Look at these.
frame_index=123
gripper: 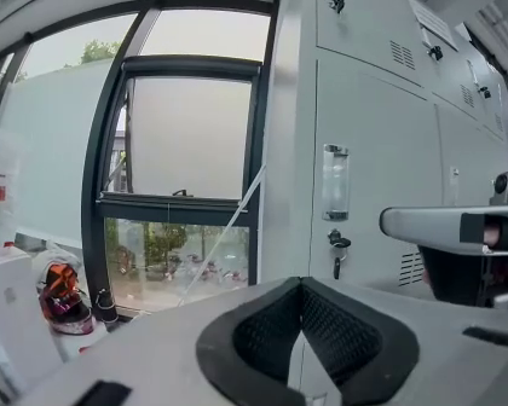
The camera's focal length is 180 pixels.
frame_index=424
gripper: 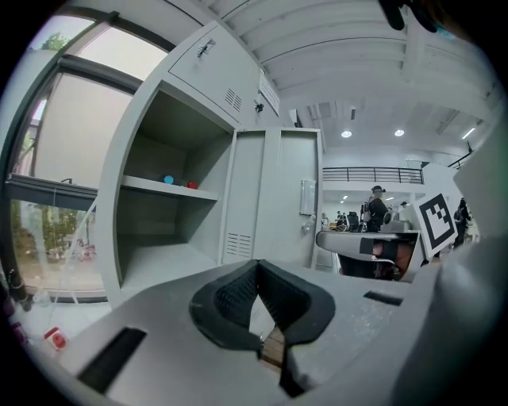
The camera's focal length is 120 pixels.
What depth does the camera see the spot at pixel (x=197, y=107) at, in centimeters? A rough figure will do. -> Somewhere near 24 centimeters.
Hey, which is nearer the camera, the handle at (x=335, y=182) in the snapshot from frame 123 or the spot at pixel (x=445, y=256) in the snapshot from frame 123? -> The spot at pixel (x=445, y=256) in the snapshot from frame 123, it seems.
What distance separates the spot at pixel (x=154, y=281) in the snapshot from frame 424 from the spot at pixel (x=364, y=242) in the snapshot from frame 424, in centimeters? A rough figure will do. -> That's roughly 36 centimeters.
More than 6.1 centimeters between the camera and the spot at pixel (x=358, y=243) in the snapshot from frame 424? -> yes
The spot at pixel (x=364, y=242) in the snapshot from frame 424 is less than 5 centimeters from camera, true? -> no
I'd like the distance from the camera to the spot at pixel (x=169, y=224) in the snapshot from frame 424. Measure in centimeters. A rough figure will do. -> Roughly 54 centimeters from the viewpoint.
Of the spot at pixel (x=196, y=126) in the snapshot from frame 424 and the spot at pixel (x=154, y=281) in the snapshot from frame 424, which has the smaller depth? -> The spot at pixel (x=154, y=281) in the snapshot from frame 424 is nearer the lens.
